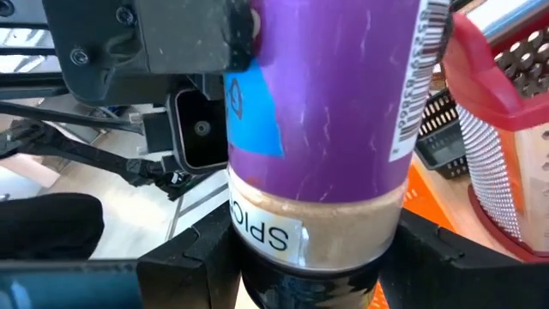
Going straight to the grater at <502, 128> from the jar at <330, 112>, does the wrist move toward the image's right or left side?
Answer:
right
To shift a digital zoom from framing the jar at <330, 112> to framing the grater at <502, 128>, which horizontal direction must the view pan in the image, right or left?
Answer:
right
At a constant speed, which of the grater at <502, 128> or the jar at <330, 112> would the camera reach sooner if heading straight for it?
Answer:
the jar
